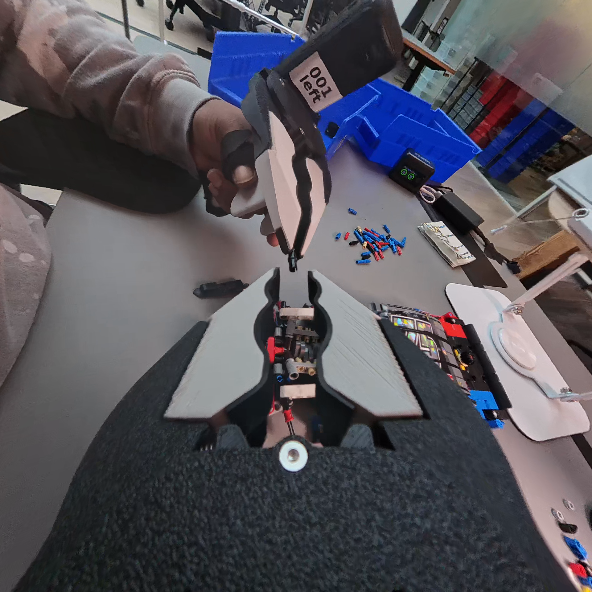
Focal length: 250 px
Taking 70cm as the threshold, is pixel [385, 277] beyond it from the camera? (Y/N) N.
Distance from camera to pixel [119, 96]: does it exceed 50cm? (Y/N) N.
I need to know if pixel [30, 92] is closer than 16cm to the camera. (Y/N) N.
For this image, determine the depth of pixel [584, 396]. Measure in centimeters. 31.8
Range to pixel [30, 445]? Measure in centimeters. 14.4
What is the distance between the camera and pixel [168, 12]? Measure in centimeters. 246.7
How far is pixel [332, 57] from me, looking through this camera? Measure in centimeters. 18.5
